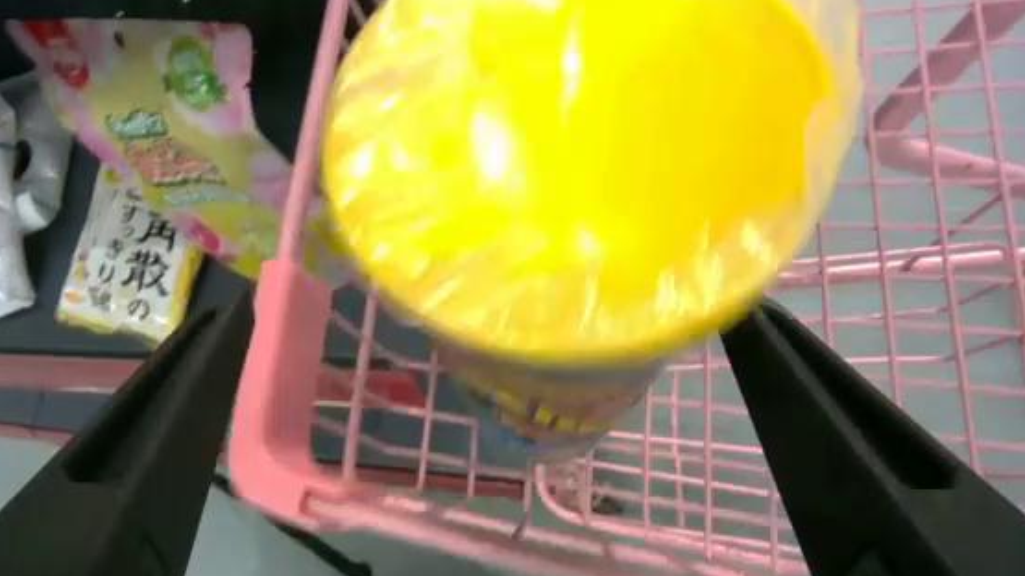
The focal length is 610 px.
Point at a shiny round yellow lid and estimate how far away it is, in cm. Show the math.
Pixel: (575, 161)
Edges: (322, 179), (835, 179)
Apparent span = 835 - 322 = 513 px
Actual span ≈ 6.7 cm
Distance from the camera = focal length × actual span / apparent span = 610 × 6.7 / 513 = 8.0 cm
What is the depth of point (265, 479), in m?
0.178
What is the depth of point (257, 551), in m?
0.949
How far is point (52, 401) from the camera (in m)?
1.051
